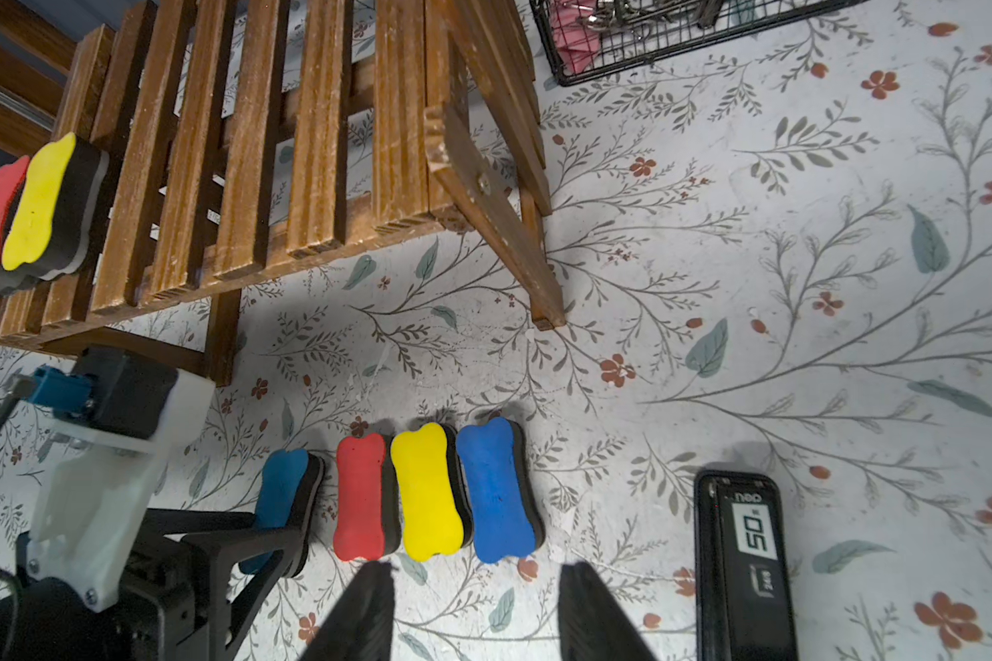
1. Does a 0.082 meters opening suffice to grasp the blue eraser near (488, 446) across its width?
Yep.
